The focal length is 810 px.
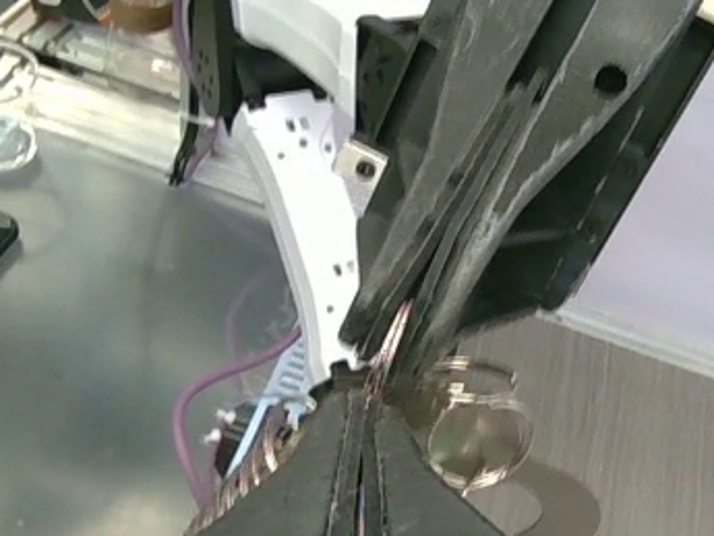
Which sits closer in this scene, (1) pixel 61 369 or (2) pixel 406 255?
(2) pixel 406 255

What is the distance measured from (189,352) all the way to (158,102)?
13.13 inches

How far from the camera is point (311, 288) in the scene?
0.527 meters

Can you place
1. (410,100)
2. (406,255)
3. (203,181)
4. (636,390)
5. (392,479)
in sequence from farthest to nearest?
(203,181) > (636,390) > (410,100) > (406,255) > (392,479)

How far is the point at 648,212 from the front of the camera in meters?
0.753

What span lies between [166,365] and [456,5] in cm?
52.0

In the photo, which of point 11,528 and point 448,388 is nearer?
point 448,388

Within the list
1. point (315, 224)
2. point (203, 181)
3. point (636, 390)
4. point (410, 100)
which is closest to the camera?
point (410, 100)

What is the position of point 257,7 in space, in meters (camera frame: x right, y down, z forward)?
(-0.058, -0.153, 0.488)

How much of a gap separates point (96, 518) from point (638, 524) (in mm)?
422

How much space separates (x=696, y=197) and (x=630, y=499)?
0.276m

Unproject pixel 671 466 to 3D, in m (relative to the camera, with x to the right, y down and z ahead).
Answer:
(0.272, 0.172, 0.683)

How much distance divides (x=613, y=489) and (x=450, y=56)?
563mm

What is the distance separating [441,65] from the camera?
0.617 feet

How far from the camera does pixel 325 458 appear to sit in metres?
0.109

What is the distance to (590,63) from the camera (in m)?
0.181

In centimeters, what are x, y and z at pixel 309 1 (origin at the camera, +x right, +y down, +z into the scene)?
(-2.4, -13.7, 42.9)

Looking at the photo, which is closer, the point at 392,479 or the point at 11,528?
the point at 392,479

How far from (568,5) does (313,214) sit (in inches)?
14.01

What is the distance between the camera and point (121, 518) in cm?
57.5

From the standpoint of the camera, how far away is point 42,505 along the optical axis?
1.874ft

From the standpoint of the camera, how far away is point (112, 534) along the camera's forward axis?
566mm

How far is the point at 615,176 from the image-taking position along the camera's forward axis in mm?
214
